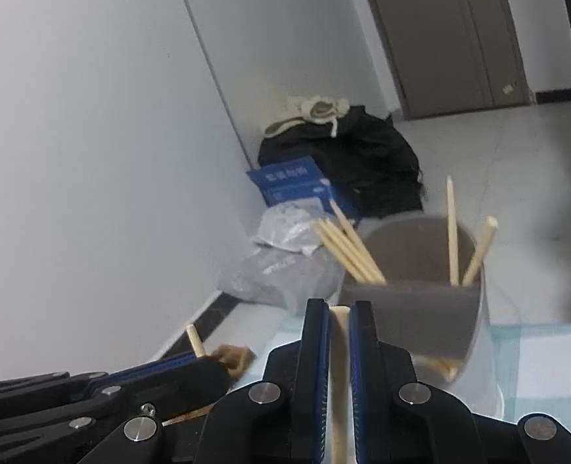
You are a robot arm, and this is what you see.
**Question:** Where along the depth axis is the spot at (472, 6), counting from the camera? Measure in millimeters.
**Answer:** Its depth is about 1893 mm.

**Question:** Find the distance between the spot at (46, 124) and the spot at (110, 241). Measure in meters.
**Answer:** 0.364 m or so.

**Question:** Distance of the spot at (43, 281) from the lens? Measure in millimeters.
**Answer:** It's roughly 899 mm from the lens.

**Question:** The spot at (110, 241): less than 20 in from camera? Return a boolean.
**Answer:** false

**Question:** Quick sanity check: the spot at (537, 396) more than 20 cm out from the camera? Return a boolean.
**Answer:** true

